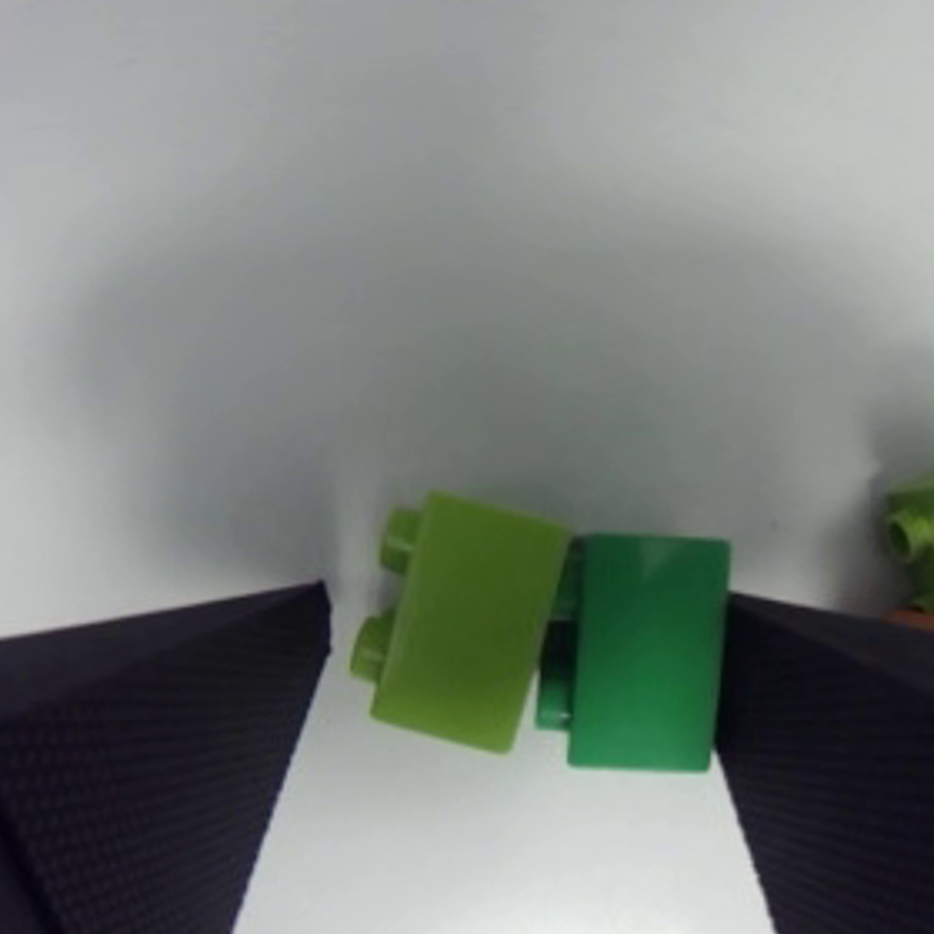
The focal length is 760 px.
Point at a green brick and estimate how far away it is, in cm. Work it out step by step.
Location: (448, 655)
Endpoints: (397, 603), (542, 642)
Size in the image = √((542 - 397)² + (642 - 603)²) = 150 px
Physical size ≈ 2.0 cm
Depth = focal length · physical size / size in the image = 760 · 2.0 / 150 = 10.1 cm
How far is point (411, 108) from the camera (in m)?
0.139
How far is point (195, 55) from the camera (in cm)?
14.2
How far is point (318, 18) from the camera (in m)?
0.143
